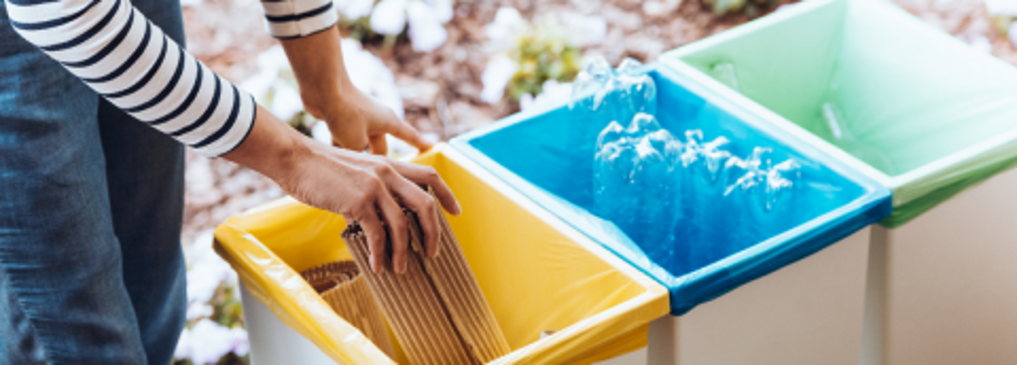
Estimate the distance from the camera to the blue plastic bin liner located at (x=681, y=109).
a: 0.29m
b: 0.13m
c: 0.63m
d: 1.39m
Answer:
d
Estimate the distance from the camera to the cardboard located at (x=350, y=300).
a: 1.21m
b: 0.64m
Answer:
a
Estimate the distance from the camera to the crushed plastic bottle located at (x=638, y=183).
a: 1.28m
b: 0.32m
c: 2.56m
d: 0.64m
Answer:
a
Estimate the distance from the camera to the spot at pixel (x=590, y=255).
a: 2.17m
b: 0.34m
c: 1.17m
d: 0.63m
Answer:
c
